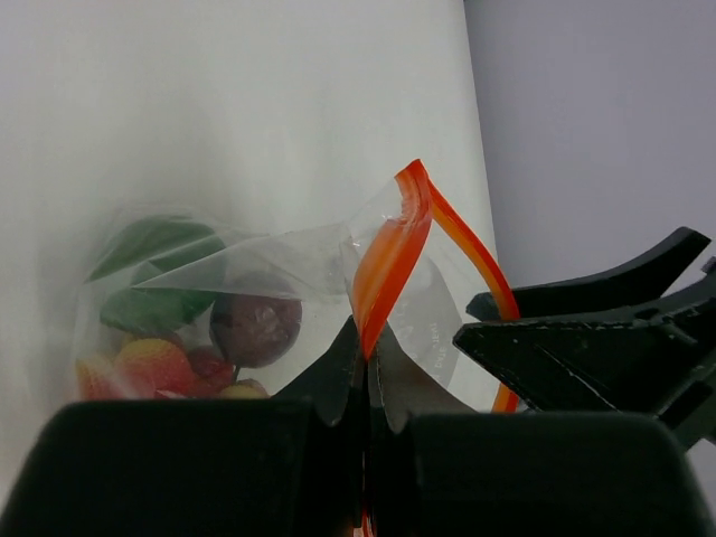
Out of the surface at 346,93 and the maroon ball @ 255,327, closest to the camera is the maroon ball @ 255,327.
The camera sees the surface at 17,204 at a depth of 242mm.
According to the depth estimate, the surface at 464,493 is 30mm from the camera.
